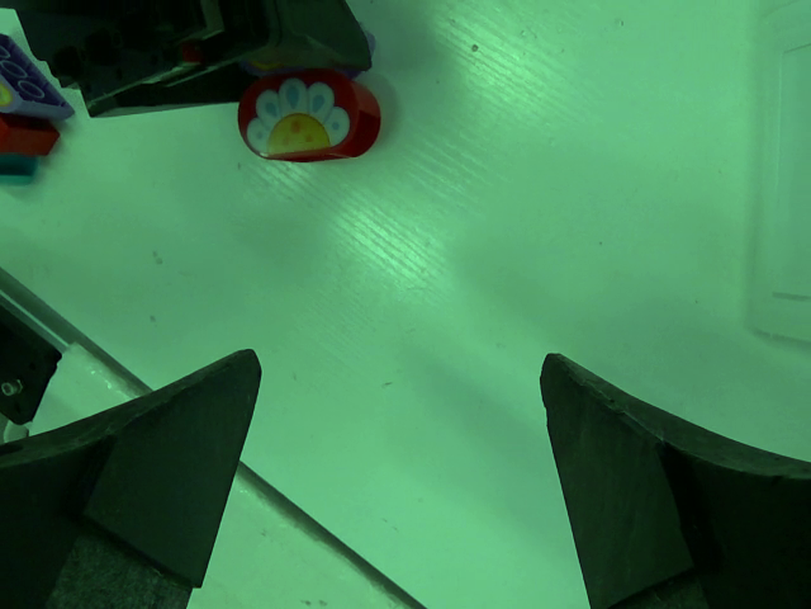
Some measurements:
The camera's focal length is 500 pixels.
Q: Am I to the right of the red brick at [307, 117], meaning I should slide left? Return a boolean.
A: true
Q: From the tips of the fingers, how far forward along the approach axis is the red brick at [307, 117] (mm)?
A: 130
